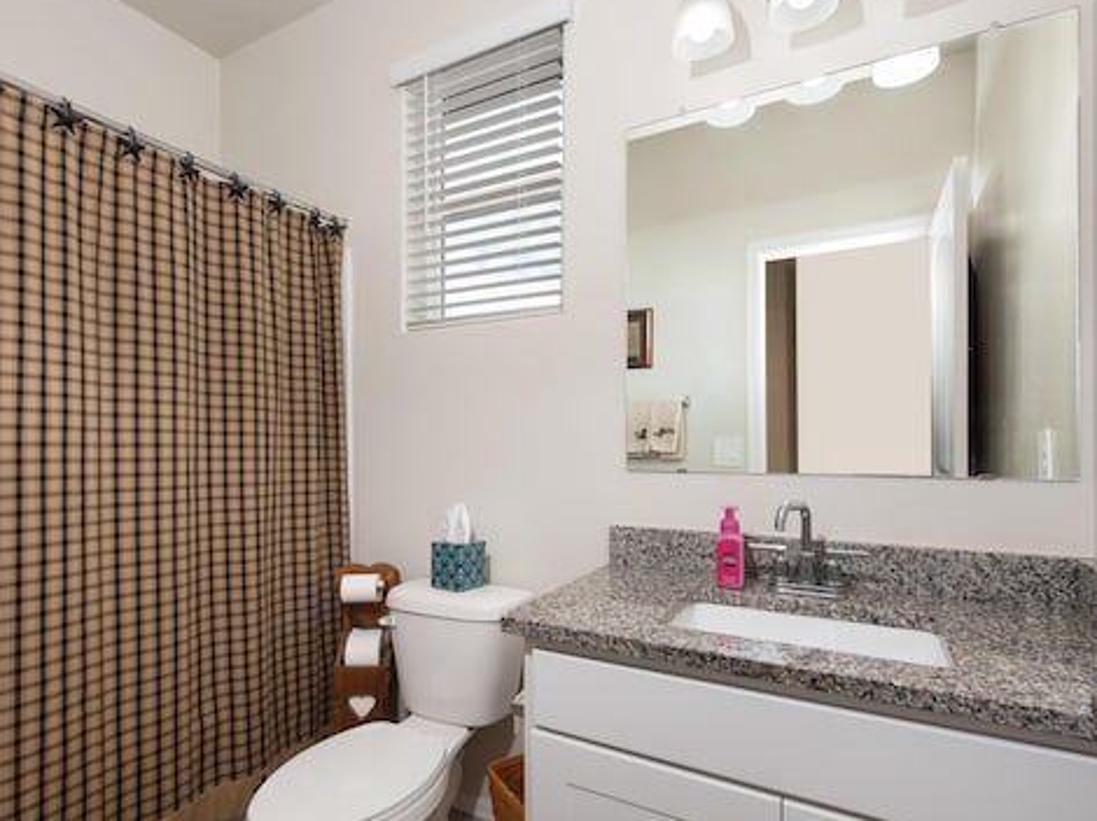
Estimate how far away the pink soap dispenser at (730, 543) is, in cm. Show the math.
Edges: (730, 505), (730, 590)
Actual span ~ 18.2 cm
Apparent span = 590 - 505 = 85 px
Focal length ~ 610 px
Distance from the camera = focal length * actual span / apparent span = 610 * 18.2 / 85 = 130.6 cm
